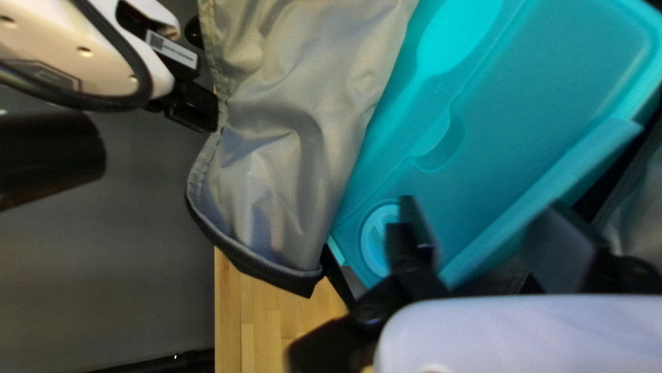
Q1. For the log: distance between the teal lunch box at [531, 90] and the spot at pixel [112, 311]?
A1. approx 635 mm

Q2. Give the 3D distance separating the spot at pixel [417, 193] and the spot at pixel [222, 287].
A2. About 405 mm.

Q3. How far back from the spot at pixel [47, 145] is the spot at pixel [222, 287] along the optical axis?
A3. My estimate is 404 mm.

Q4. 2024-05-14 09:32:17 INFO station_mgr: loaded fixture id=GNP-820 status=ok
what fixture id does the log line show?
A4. The fixture id is GNP-820.

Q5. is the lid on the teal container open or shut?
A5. Shut

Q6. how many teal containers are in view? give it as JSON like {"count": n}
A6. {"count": 1}

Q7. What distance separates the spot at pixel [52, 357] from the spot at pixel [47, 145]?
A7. Straight line: 547 mm.

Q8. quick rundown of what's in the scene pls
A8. A teal plastic container with a lid sits next to grey fabric with a dark edge, which looks like the flap or lining of a bag. Light wood shows below them, with a dark grey area on the left. White and black robot parts are visible at the upper left, and black gripper jaws with a white body are at the lower right.

